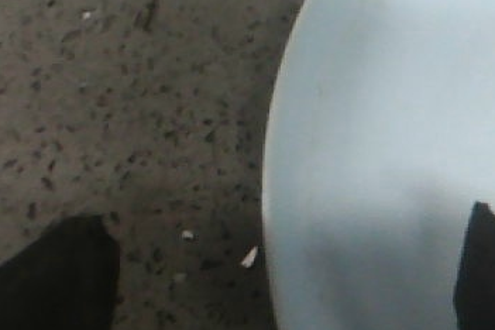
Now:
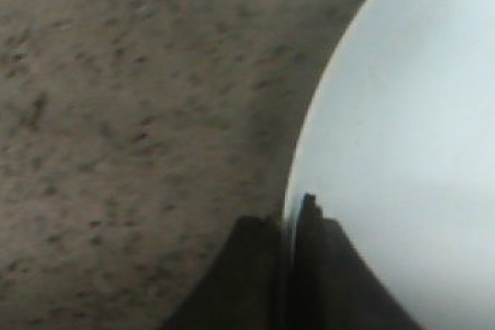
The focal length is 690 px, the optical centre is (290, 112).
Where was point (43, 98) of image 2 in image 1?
[154, 0]
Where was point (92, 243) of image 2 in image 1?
[205, 139]
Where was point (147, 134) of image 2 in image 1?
[256, 38]
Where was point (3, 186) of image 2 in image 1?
[120, 83]
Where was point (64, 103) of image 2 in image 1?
[176, 6]
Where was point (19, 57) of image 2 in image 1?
out of view
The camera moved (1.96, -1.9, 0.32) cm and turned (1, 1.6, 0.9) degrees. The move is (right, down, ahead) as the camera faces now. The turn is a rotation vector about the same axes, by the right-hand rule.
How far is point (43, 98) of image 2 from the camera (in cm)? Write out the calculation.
In image 1: (154, 0)
Lens distortion: small
With the camera's turn undone = (154, 0) rotated by (-1, -1.6, -0.9) degrees = (133, 14)
Parallax in x = 133 - 43 = 90 px
Pixels from centre = 133 - 290 = -157 px
Depth = (focal length · move right - pixels from centre · move ahead) / parallax = (690 · 1.96 - (-157) · 0.32) / 90 = (1352.4 - (-50.24)) / 90 = 1402.64 / 90 = 15.6 cm
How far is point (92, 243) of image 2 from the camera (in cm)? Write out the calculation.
In image 1: (205, 139)
Lens distortion: small
With the camera's turn undone = (205, 139) rotated by (-1, -1.6, -0.9) degrees = (186, 153)
Parallax in x = 186 - 92 = 94 px
Pixels from centre = 186 - 290 = -104 px
Depth = (focal length · move right - pixels from centre · move ahead) / parallax = (690 · 1.96 - (-104) · 0.32) / 94 = (1352.4 - (-33.28)) / 94 = 1385.68 / 94 = 14.7 cm
